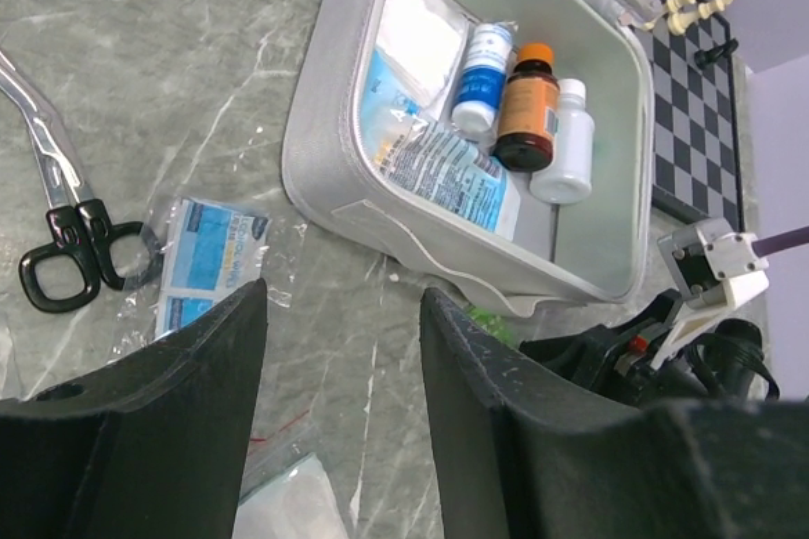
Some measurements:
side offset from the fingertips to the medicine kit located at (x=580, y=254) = Right by 17 cm.
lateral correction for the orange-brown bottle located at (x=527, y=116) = Right by 12 cm.
